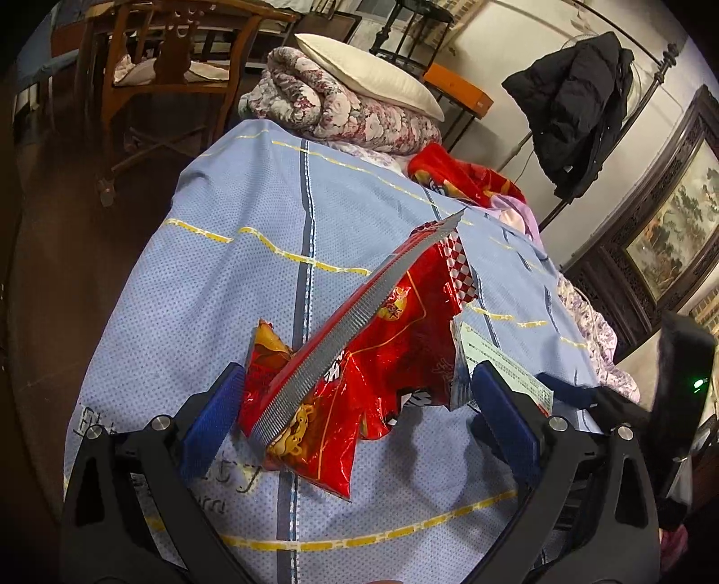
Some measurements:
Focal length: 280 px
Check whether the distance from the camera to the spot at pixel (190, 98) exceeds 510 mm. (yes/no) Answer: yes
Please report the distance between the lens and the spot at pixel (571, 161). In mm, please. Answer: 761 mm
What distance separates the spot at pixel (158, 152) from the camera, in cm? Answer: 84.3 cm
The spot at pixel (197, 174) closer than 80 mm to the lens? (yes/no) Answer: no
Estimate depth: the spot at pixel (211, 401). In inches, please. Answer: 3.0 in
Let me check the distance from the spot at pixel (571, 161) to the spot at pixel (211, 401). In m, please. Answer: 1.228 m
